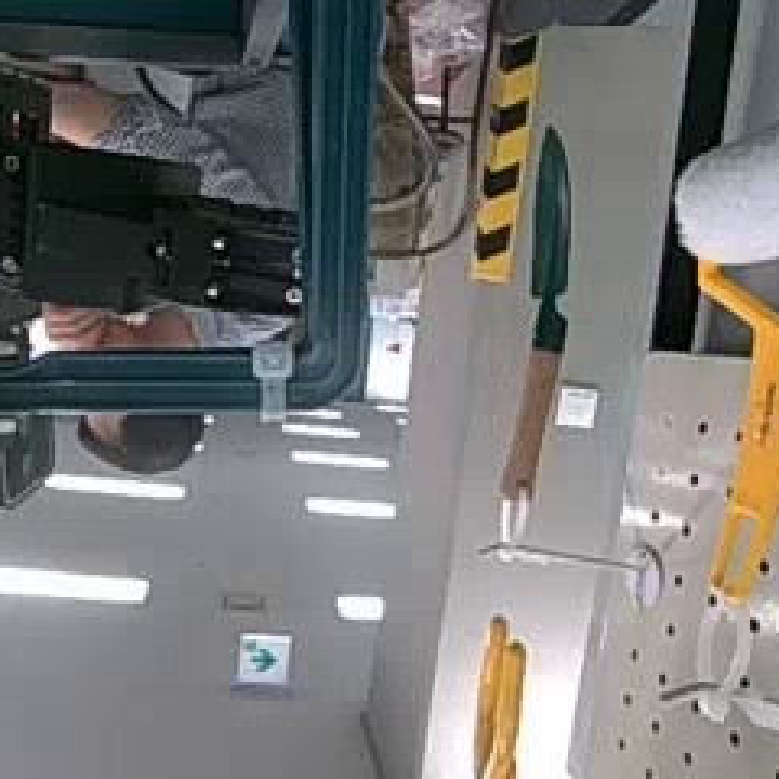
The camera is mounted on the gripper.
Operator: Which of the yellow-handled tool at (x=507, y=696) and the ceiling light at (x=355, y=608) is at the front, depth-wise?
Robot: The yellow-handled tool
